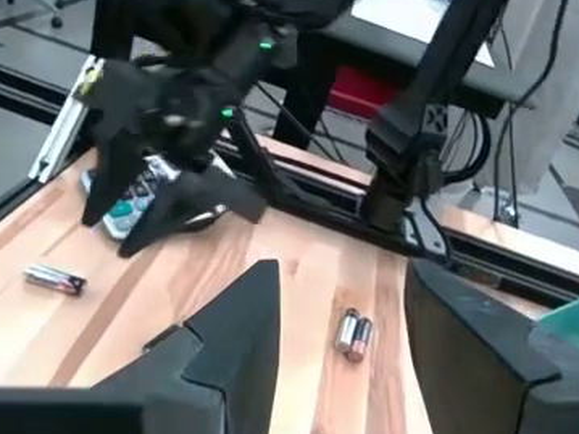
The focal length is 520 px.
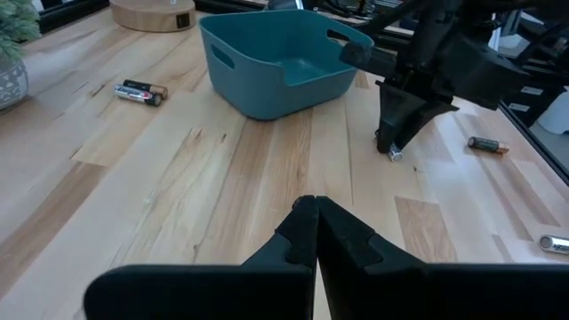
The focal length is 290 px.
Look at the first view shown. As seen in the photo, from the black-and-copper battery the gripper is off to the right.
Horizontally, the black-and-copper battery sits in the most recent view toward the right.
